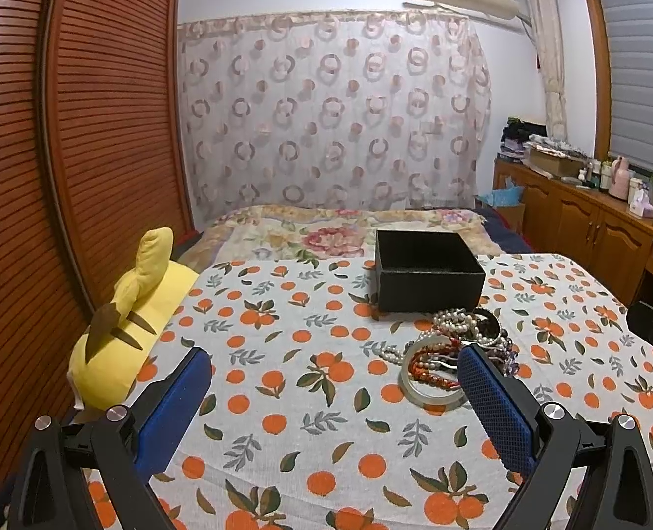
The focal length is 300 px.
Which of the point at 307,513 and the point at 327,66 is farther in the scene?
the point at 327,66

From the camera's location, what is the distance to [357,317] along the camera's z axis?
357mm

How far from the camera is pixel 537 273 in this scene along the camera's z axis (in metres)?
0.424

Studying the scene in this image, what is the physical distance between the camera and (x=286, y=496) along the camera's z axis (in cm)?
17.0

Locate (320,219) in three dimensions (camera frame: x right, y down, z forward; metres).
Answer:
(-0.031, -0.224, 1.483)

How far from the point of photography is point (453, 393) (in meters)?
0.247

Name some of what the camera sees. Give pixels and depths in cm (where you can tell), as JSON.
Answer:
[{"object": "slatted wooden wardrobe", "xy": [63, 174]}, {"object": "pale jade bangle", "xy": [429, 383]}, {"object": "yellow plush toy", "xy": [132, 326], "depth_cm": 47.6}, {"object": "open black box", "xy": [426, 269]}, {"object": "floral blanket", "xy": [335, 228], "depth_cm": 139.2}]

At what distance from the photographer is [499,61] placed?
1.690 m

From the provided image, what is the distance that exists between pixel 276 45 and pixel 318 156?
89.9 centimetres

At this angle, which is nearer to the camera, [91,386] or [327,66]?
[91,386]

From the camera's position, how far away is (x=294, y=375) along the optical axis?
0.917 ft

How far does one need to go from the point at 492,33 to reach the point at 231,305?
2.620 meters

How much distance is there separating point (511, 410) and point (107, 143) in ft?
3.357

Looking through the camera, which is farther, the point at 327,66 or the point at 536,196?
the point at 327,66

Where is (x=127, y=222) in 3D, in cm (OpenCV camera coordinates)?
(-64.9, -13.6, 83.0)

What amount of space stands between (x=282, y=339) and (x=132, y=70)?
105.4 centimetres

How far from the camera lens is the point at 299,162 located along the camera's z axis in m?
2.104

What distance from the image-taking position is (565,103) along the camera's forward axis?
1.471 metres
